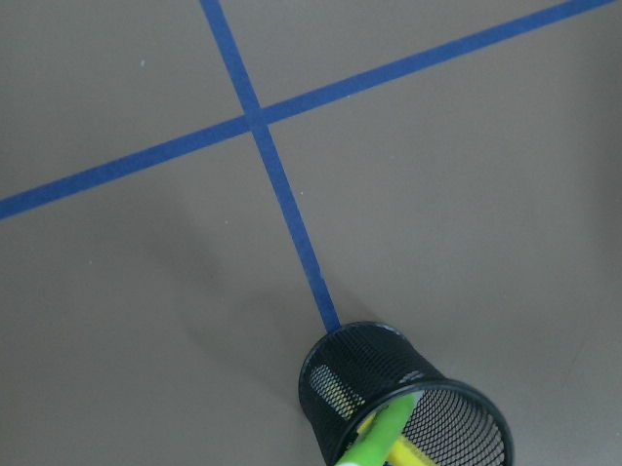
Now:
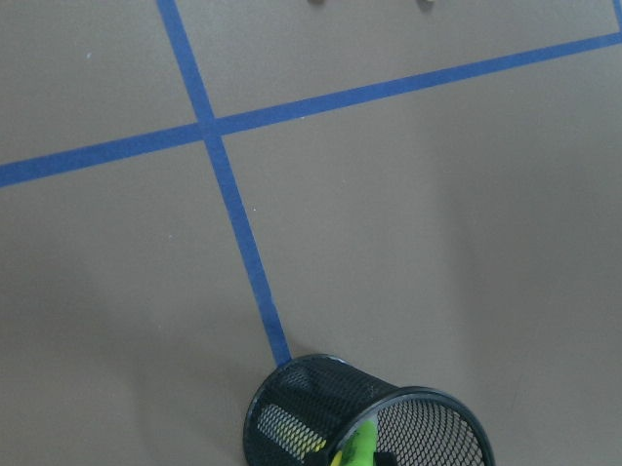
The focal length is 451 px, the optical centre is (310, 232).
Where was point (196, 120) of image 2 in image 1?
[243, 112]
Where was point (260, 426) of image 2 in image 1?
[311, 382]
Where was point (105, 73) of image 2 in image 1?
[159, 78]
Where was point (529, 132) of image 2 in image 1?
[617, 80]
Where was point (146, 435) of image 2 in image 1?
[218, 384]
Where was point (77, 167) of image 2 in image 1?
[144, 167]
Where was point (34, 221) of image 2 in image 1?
[115, 216]
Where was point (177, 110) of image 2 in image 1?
[225, 105]
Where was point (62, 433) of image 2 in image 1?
[154, 381]
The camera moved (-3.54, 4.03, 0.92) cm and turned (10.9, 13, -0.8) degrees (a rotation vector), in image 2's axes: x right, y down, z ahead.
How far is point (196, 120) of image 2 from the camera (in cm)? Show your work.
Match in image 1: (243, 112)
Lens distortion: small
Corrected for the turn = (243, 112) rotated by (-10.9, -13, 0.8) degrees = (138, 195)
Disparity in y = 195 − 120 = 75 px
Pixels from centre = 195 − 232 = -37 px
Depth = (focal length × move down − pixels from centre × move ahead) ÷ disparity = (451 × 4.03 − (-37) × 0.92) ÷ 75 = (1817.53 − (-34.04)) ÷ 75 = 1851.57 ÷ 75 = 24.7 cm
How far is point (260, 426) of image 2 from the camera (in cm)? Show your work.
Match in image 1: (311, 382)
Lens distortion: small
Corrected for the turn = (311, 382) rotated by (-10.9, -13, 0.8) degrees = (199, 491)
Disparity in y = 491 − 426 = 65 px
Pixels from centre = 491 − 232 = 259 px
Depth = (focal length × move down − pixels from centre × move ahead) ÷ disparity = (451 × 4.03 − 259 × 0.92) ÷ 65 = (1817.53 − 238.28) ÷ 65 = 1579.25 ÷ 65 = 24.3 cm
